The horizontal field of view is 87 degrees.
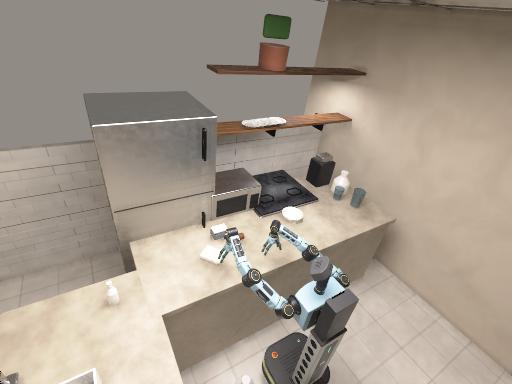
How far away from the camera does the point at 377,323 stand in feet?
8.99

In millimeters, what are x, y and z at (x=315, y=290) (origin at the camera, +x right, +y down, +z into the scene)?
(365, 604, 1650)

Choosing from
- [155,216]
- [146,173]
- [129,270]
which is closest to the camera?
[146,173]

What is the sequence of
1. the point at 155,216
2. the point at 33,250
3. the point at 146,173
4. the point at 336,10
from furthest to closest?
the point at 336,10
the point at 33,250
the point at 155,216
the point at 146,173

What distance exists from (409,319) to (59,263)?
3748 mm

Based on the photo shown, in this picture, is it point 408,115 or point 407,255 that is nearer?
point 408,115

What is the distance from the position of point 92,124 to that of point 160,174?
0.52 meters

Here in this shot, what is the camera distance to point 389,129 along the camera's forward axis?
9.801 feet

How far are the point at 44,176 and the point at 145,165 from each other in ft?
4.08

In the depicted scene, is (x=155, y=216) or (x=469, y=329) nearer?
(x=155, y=216)

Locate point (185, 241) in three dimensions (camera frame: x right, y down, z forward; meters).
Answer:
(-0.560, 0.393, 2.137)

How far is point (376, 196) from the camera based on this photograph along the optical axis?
3.31 m

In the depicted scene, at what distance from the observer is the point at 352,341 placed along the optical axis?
8.382ft

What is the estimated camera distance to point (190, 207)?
7.169ft

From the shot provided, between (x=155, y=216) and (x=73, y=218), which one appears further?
(x=73, y=218)

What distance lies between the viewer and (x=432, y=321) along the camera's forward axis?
9.296 ft

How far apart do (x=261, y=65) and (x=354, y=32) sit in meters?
1.42

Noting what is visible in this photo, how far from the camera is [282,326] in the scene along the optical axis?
102.30 inches

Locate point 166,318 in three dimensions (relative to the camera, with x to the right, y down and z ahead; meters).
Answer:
(-0.565, 0.799, 1.698)

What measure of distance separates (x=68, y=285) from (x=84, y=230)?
1.818ft

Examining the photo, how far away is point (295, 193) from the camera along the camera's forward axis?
9.351 ft

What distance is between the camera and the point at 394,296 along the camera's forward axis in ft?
9.99

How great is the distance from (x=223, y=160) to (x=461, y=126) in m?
2.39
